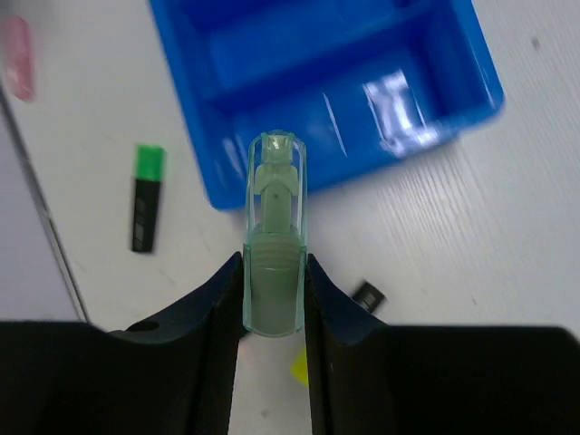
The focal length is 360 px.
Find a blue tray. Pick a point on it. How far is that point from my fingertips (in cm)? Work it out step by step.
Where the fingertips would meet: pixel (275, 262), depth ≈ 14.9 cm
Blue tray: pixel (375, 82), depth ≈ 29.9 cm
Forward = object depth - fingertip depth = 29.9 - 14.9 = 15.0 cm
Right of the fingertips ≈ 7.9 cm
Down from the fingertips ≈ -13.6 cm
Distance = sqrt(forward^2 + right^2 + down^2) = sqrt(15.0^2 + 7.9^2 + (-13.6)^2) = 21.7 cm
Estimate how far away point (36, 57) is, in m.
0.375
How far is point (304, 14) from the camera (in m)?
0.309
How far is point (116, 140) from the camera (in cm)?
35.8
